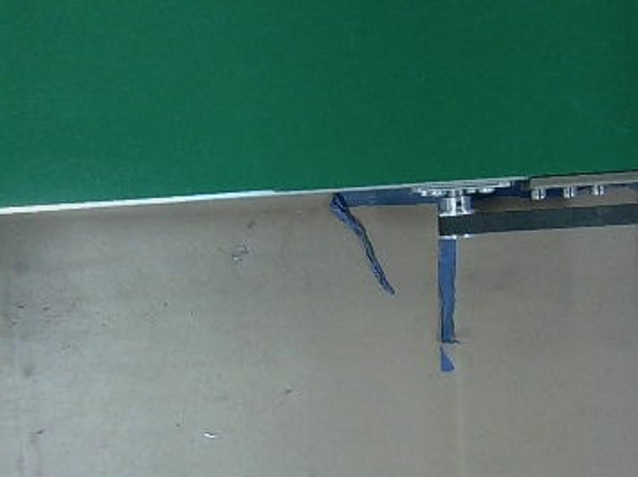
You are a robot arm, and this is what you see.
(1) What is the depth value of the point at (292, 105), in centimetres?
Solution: 40.5 cm
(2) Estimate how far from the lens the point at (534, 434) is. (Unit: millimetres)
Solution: 470 mm
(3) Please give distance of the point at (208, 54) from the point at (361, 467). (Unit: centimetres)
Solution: 24.2 cm
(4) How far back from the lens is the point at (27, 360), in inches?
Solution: 19.2 in
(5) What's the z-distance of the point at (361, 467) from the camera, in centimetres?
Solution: 47.7 cm
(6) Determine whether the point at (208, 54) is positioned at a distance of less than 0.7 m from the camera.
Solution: Yes
